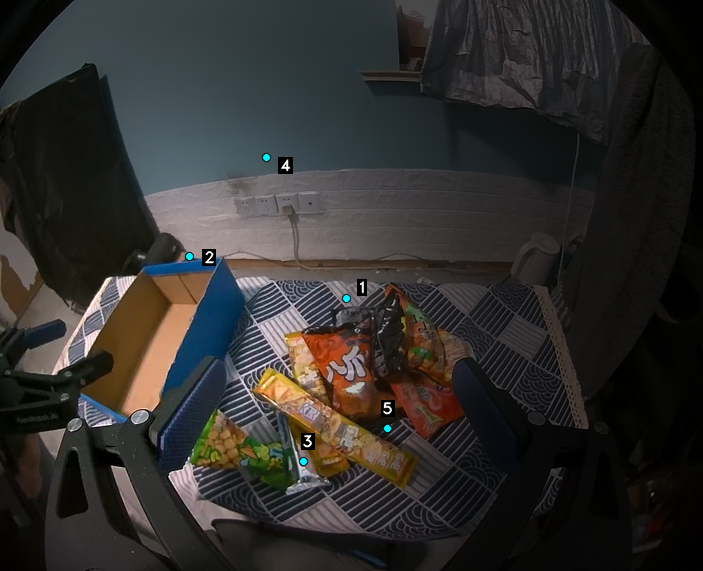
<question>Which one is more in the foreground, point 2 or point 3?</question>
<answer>point 3</answer>
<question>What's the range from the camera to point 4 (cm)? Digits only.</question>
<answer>83.1</answer>
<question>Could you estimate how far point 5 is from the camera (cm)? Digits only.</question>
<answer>33.8</answer>
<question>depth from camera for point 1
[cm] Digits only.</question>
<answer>48.8</answer>
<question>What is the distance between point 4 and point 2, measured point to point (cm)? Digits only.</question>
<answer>66.5</answer>
